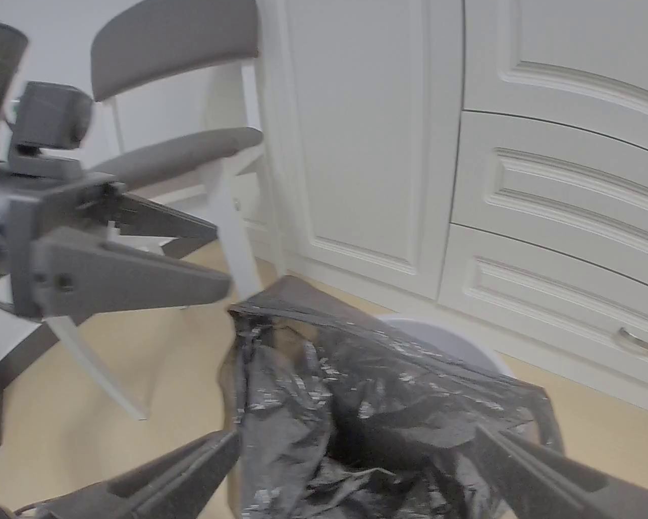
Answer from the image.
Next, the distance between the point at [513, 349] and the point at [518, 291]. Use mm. 146
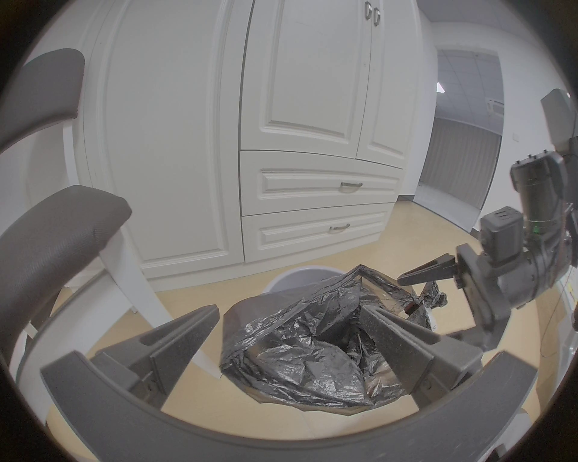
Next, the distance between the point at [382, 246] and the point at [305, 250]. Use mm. 531
